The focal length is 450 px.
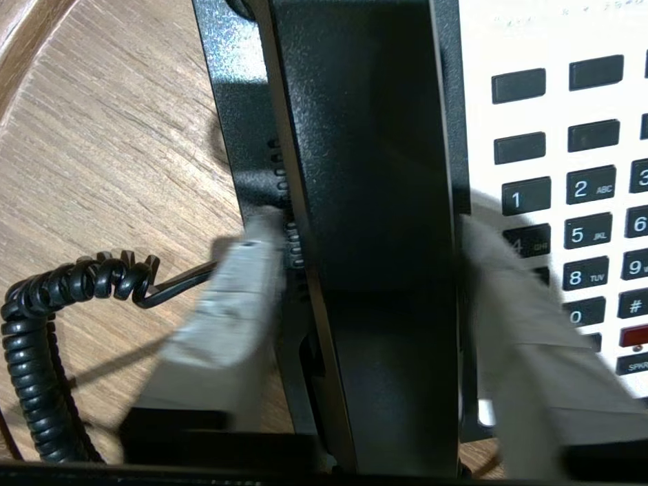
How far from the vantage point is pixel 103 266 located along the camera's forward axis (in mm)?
176

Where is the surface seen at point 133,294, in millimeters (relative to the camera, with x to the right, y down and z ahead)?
(-75, 21, 178)

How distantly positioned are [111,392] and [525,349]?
0.576 feet

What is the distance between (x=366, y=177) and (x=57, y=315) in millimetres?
150

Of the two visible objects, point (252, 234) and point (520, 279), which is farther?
point (252, 234)

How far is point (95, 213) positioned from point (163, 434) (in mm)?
129

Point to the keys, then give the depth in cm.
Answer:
(589,231), 14.4 cm

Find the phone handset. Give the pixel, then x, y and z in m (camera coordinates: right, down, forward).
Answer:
[368, 202], at (0.012, -0.010, 0.111)

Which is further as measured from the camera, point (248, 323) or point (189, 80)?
point (189, 80)

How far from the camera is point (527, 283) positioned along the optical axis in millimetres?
108

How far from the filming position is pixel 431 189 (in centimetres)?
10.9

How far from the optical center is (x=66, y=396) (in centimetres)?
19.3

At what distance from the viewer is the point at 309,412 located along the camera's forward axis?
0.549 ft

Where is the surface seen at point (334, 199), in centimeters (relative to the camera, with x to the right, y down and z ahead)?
(0.3, -1.1, 11.0)

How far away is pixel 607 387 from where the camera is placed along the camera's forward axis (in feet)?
0.265

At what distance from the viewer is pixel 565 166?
0.137 metres

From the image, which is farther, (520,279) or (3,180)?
(3,180)

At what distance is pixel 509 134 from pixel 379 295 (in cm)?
6.4

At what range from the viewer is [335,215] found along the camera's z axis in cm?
11.2
